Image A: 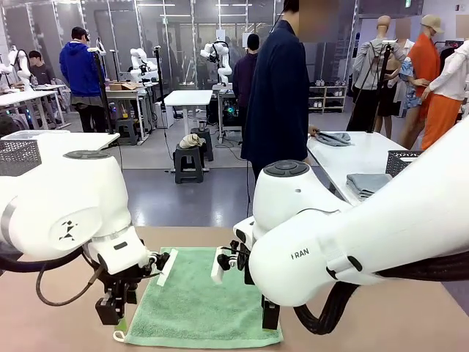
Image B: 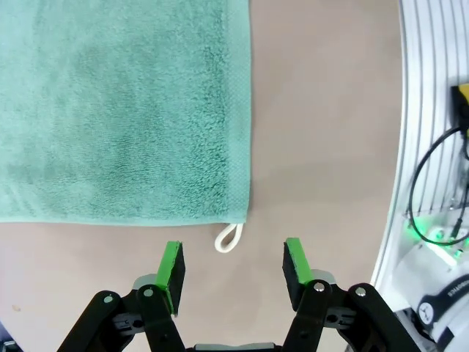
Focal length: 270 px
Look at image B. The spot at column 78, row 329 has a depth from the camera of 7 cm.
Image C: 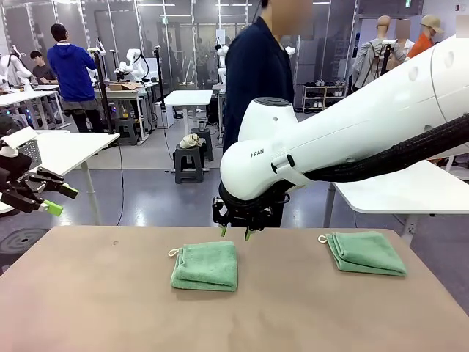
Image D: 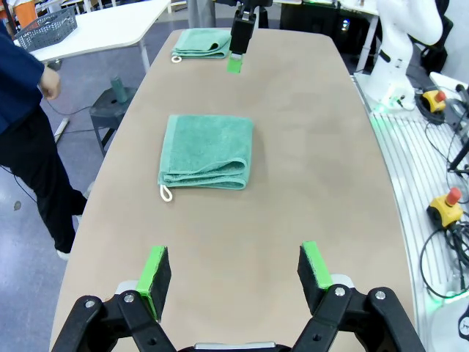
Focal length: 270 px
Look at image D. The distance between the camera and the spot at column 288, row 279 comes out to 38 cm.
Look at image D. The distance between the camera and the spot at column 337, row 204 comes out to 45 cm.
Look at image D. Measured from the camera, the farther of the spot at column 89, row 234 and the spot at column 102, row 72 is the spot at column 102, row 72.
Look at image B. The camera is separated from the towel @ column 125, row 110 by 18 cm.
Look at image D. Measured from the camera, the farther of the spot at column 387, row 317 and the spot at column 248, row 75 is the spot at column 248, row 75.
